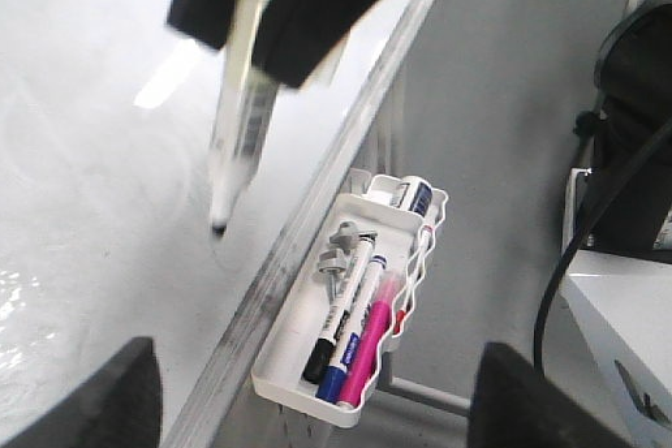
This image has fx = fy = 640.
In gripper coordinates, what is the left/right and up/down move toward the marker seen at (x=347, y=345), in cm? 2.5 cm to the right; 20.2 cm down
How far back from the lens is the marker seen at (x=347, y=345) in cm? 48.8 cm
